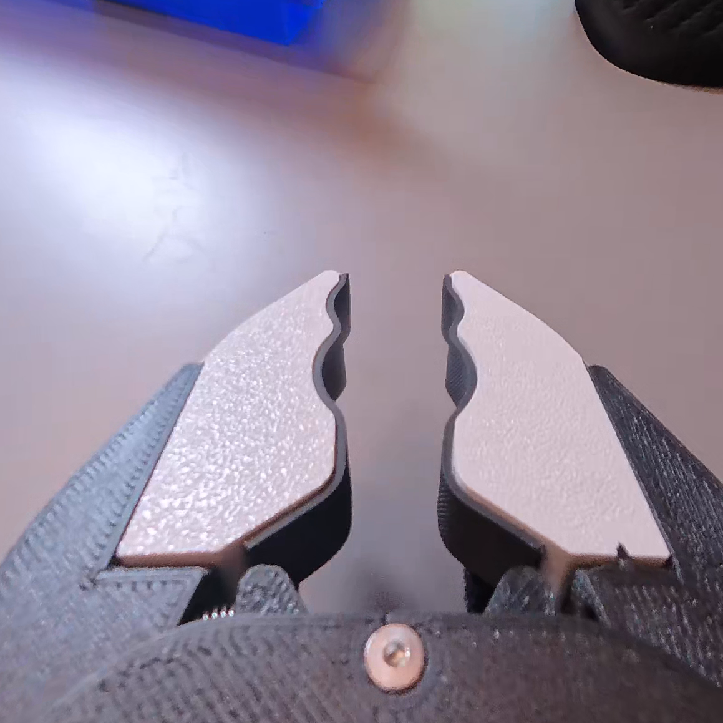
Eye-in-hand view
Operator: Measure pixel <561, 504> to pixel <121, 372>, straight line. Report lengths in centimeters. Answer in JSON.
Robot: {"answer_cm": 16.0}
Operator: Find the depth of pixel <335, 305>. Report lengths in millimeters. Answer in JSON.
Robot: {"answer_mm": 113}
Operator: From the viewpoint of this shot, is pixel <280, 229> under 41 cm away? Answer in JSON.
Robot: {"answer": true}
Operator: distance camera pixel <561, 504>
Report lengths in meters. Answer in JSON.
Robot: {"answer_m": 0.070}
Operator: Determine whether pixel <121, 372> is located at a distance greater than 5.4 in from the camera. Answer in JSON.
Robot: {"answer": true}
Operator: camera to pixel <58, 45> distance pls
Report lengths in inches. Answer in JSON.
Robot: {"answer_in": 10.9}
